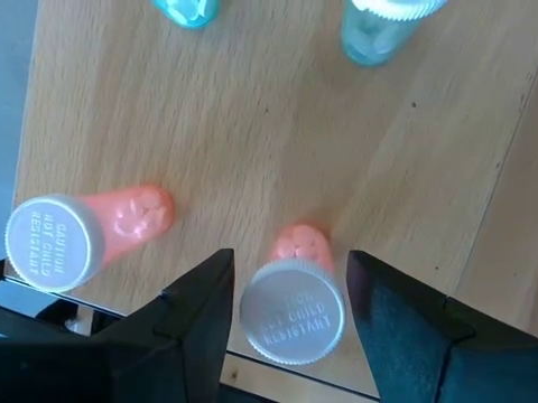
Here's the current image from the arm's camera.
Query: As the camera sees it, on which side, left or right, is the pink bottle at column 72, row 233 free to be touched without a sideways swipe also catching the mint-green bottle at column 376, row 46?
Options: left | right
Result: left
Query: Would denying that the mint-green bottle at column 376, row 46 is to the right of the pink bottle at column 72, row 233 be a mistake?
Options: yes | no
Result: yes
